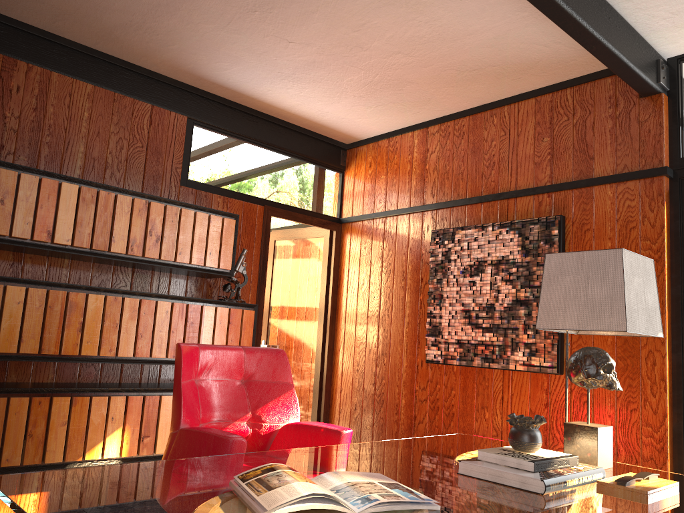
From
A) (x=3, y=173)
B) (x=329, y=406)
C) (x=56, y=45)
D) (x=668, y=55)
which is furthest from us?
(x=329, y=406)

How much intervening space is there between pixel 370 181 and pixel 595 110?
1.73 m

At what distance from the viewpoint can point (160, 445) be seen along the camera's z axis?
3.23 metres

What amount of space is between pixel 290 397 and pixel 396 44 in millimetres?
1888

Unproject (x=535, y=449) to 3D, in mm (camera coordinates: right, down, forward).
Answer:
(588, 588, 1801)

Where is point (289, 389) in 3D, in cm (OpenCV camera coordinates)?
(-24, 61, 270)

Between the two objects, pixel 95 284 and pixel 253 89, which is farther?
pixel 253 89

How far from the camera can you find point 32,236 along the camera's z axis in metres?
2.88

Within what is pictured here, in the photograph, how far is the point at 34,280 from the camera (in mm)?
2864

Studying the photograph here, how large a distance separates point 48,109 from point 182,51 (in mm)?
798

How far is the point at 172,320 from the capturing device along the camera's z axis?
10.9ft

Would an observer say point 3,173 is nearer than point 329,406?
Yes

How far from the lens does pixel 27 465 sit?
9.20 ft

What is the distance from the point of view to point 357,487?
55.9 inches

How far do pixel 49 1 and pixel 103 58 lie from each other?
20.5 inches

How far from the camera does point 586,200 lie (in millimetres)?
3235

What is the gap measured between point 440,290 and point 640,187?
51.4 inches

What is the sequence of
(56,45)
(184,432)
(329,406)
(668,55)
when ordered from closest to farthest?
(184,432)
(668,55)
(56,45)
(329,406)

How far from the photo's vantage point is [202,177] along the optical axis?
3891 millimetres

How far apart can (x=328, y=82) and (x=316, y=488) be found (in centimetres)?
284

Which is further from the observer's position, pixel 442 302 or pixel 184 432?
pixel 442 302

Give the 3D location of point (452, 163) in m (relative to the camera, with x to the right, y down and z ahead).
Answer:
(0.74, -0.62, 3.95)

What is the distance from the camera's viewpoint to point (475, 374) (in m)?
3.59
